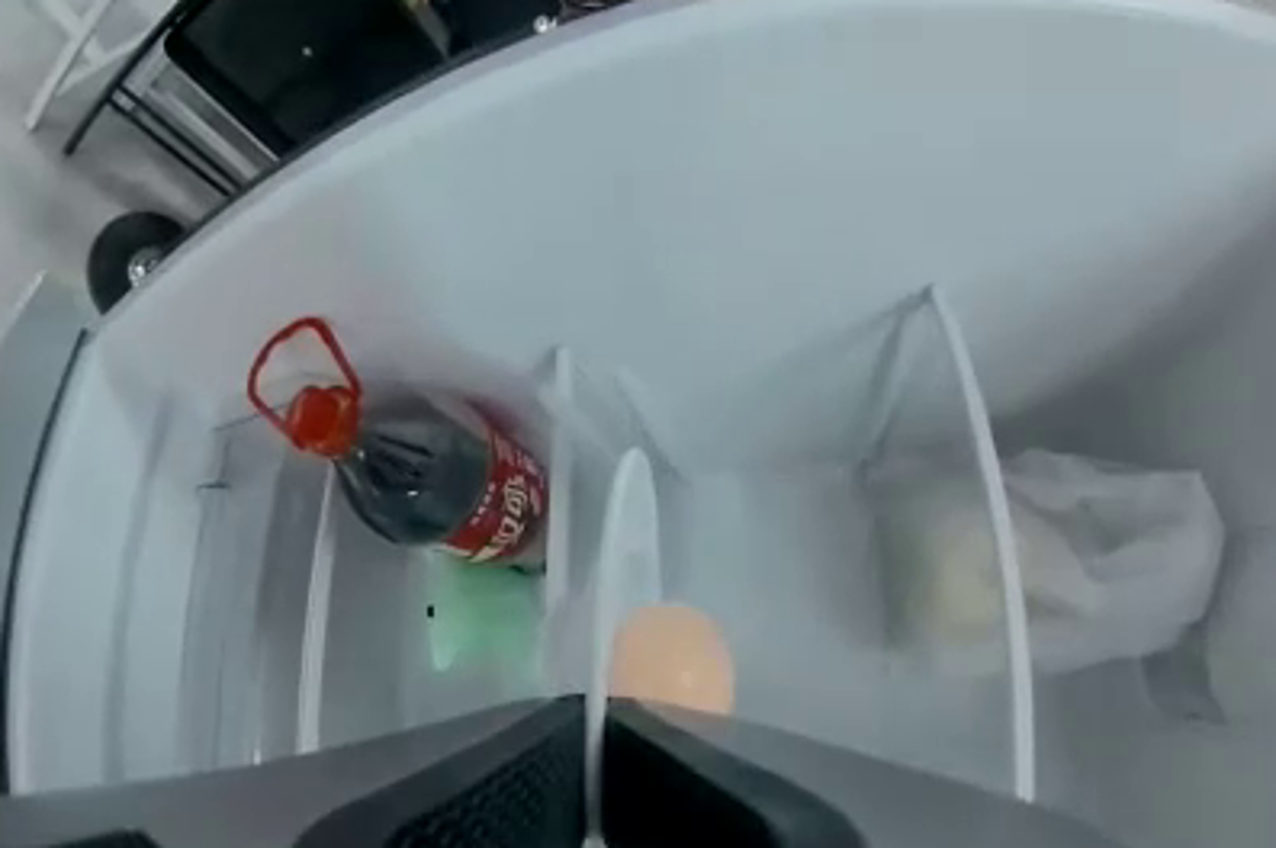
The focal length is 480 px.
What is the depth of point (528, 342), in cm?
26.9
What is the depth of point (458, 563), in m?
0.373
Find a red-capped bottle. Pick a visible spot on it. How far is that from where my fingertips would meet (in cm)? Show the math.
Where the fingertips would meet: pixel (581, 695), depth ≈ 10.7 cm
Red-capped bottle: pixel (432, 470), depth ≈ 28.3 cm
Ahead = object depth - fingertip depth = 28.3 - 10.7 = 17.6 cm
Right of the fingertips ≈ -10.1 cm
Down from the fingertips ≈ -5.1 cm
Distance = √(ahead² + right² + down²) = √(17.6² + (-10.1)² + (-5.1)²) = 20.9 cm
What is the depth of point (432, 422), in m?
0.289
